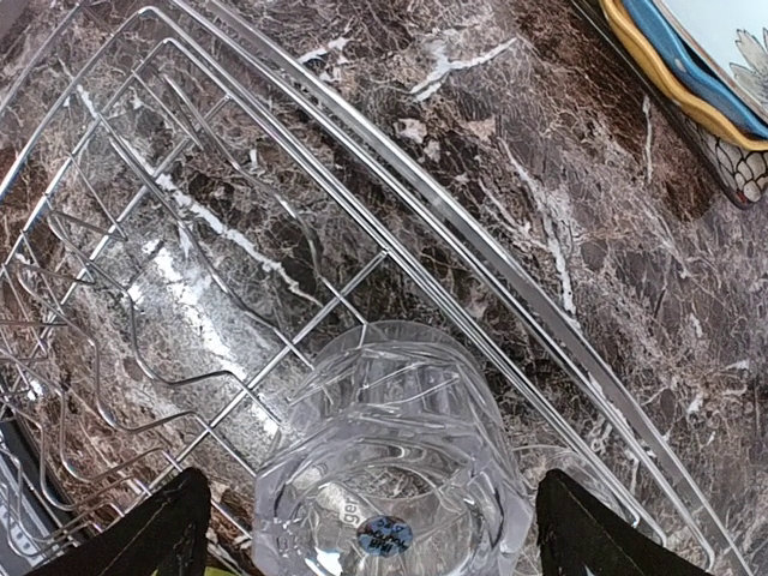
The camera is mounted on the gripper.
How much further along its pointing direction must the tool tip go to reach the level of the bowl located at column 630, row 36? 12.5cm
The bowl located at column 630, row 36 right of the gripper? yes
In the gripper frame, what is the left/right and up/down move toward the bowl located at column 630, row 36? 12.5cm to the right and 13.5cm up
